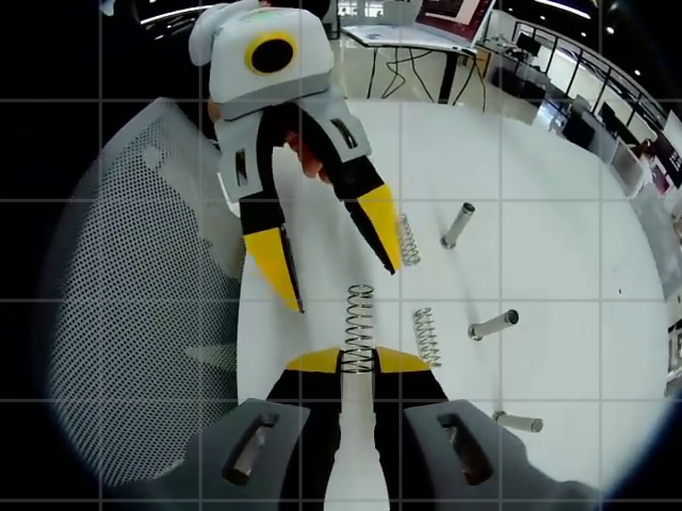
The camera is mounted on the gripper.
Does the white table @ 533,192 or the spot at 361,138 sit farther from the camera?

the white table @ 533,192

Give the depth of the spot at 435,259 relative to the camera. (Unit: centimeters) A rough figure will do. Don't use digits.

twenty-one centimetres

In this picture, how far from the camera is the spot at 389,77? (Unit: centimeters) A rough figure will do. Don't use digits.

one hundred forty-nine centimetres

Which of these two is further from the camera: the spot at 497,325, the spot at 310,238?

the spot at 310,238

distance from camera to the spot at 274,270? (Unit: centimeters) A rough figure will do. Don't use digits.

eleven centimetres

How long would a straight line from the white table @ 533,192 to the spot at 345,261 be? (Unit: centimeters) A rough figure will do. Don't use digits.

thirty-two centimetres

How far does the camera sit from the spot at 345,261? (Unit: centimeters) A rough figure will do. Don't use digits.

twenty-one centimetres

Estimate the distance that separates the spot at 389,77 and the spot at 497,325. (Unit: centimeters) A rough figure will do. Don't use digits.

two hundred seven centimetres

